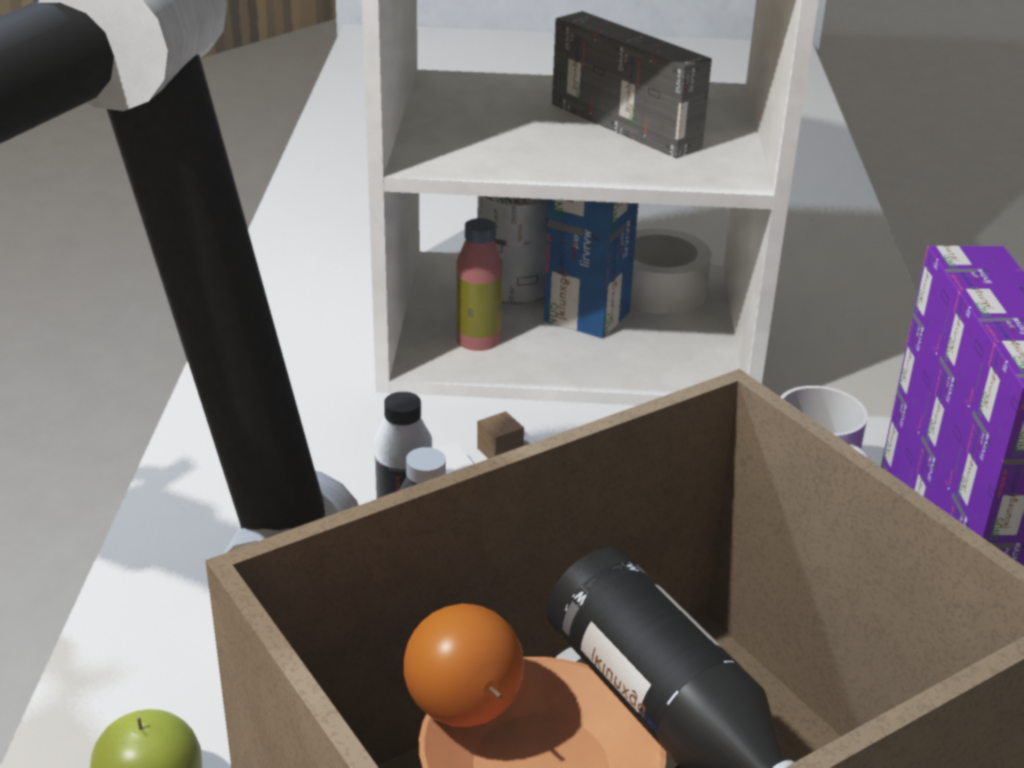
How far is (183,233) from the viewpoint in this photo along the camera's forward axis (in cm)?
82.9

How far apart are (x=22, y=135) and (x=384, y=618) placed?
3.305m

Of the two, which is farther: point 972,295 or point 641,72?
point 641,72

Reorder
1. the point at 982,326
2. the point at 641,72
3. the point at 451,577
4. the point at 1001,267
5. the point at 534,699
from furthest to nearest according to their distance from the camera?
the point at 641,72, the point at 1001,267, the point at 982,326, the point at 451,577, the point at 534,699

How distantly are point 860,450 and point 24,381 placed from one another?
206.7 centimetres

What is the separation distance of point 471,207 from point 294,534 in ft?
3.063

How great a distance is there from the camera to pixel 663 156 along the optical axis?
1261mm

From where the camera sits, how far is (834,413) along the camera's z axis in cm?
119.7

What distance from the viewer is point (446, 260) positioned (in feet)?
5.034

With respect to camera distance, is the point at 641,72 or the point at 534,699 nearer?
the point at 534,699

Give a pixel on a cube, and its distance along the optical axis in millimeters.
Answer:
[499,434], 1222 millimeters

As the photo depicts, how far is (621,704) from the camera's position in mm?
819

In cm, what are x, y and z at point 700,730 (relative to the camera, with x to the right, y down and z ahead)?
(10.1, 18.6, 73.6)

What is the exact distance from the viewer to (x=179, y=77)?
2.590 ft

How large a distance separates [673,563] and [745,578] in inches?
2.13

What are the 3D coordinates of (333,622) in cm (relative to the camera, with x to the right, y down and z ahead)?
(-11.0, 14.7, 84.6)

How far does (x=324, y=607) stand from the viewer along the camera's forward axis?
2.739 feet

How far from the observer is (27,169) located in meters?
3.613
